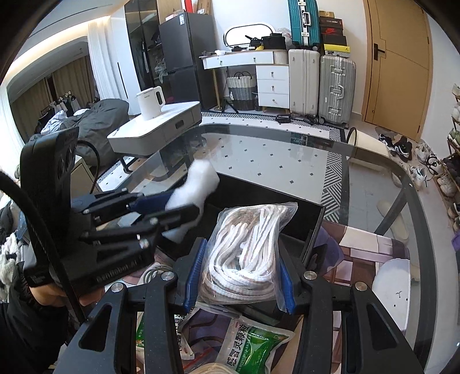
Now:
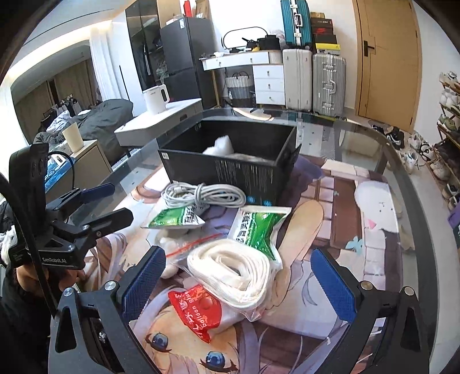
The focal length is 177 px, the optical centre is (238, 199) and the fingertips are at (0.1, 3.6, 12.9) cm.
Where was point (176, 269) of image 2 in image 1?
out of view
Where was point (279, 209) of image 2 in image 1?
[280, 330]
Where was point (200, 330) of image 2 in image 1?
out of view
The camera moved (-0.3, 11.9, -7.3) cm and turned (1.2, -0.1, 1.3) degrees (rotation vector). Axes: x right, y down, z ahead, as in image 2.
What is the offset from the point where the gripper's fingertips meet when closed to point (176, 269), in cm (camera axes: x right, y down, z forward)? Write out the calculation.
Same point in image 1: out of view, so can't triangulate
Depth ≈ 15.8 cm
Right of the camera ≈ -6.2 cm
Down from the camera ≈ 6.9 cm
Offset = (right, down, depth) - fingertips = (-6.2, 6.9, 15.8) - (0.1, 3.6, 12.9) = (-6.3, 3.3, 2.9) cm
Would closing now pinch that exact spot? no
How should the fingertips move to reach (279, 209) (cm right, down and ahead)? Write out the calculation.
Same point in image 1: (280, 330)
Lens distortion: too large to triangulate
Depth ≈ 20.2 cm
Right of the camera = (x - centre x) × depth / focal length = (279 - 238) × 20.2 / 177 = 4.7 cm
Down from the camera = (y - centre y) × depth / focal length = (209 - 199) × 20.2 / 177 = 1.1 cm
Offset = (right, down, depth) - fingertips = (4.7, 1.1, 20.2) - (0.1, 3.6, 12.9) = (4.6, -2.5, 7.3) cm
Would closing now pinch that exact spot? no
